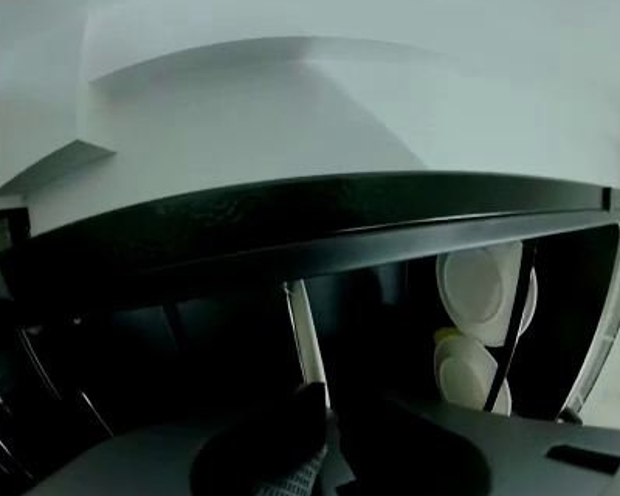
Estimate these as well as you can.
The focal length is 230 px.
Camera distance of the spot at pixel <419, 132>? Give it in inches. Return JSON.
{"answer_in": 16.9}

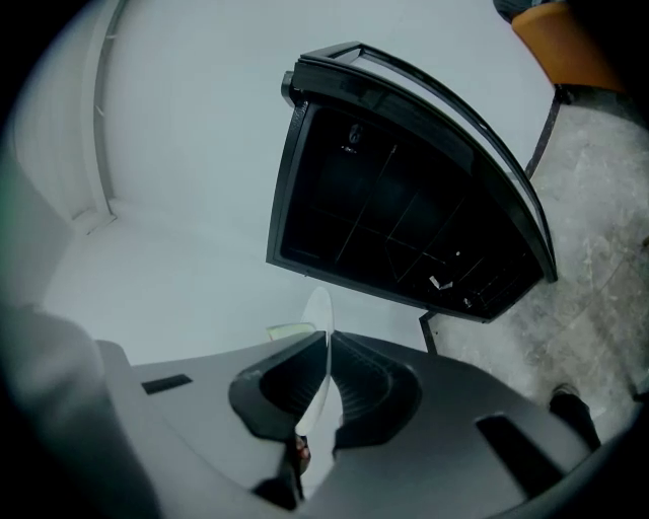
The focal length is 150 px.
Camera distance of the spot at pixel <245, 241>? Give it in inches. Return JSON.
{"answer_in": 30.3}

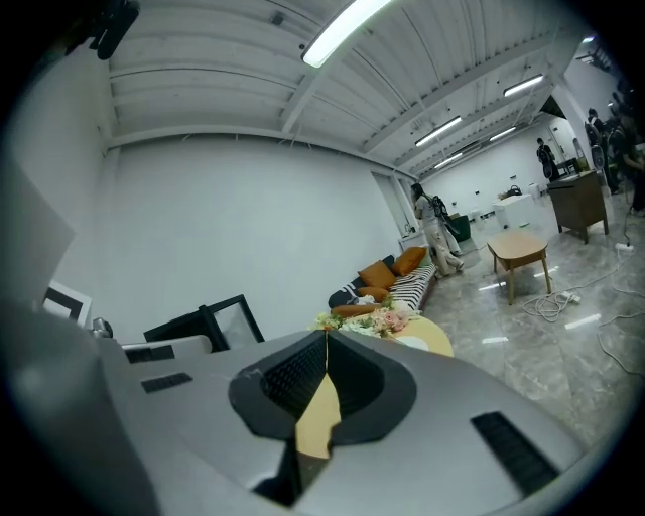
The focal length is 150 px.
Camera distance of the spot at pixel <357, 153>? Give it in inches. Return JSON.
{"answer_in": 104.4}

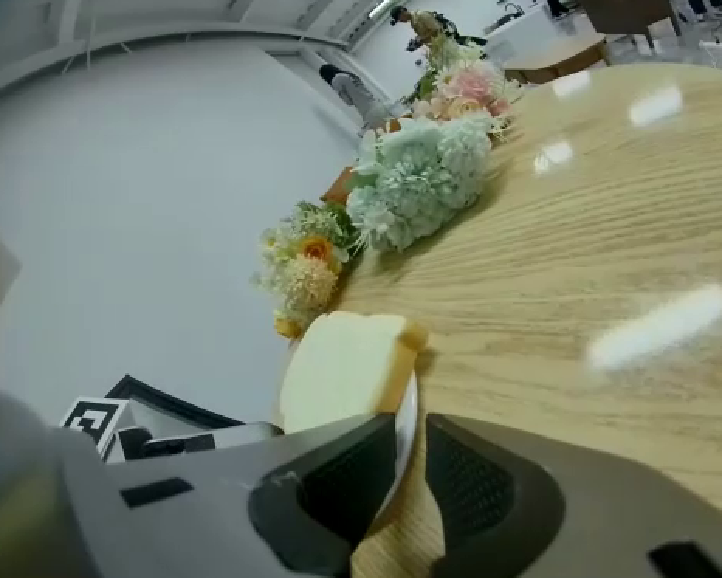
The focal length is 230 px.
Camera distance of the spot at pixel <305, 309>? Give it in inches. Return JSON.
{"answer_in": 11.4}

